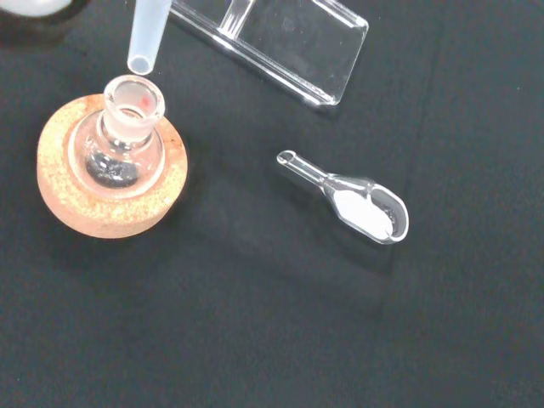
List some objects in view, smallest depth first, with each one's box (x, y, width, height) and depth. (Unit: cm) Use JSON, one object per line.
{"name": "glass round-bottom flask", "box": [68, 75, 97, 124], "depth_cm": 26.7}
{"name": "white powder", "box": [333, 190, 60, 50], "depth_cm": 36.5}
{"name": "glass weighing funnel", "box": [277, 150, 132, 95], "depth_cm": 36.8}
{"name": "clear plastic tray", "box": [172, 0, 196, 105], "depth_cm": 41.0}

